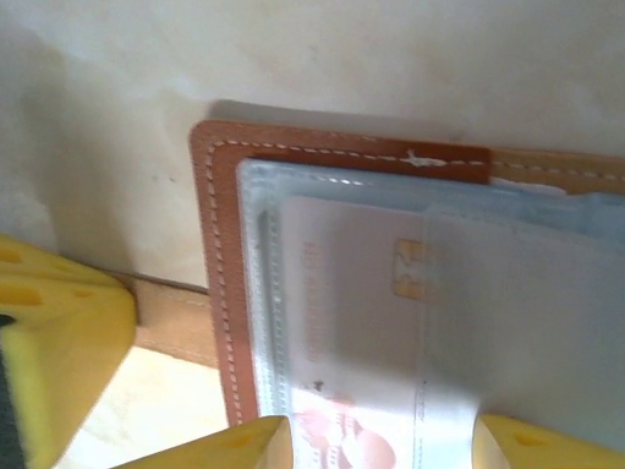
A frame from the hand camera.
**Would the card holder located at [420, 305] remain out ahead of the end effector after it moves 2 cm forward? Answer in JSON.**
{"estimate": false}

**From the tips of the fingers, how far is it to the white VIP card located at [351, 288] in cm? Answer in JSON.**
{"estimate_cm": 3.0}

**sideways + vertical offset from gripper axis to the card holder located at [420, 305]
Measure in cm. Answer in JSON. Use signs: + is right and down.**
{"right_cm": 0.7, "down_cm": -2.5}

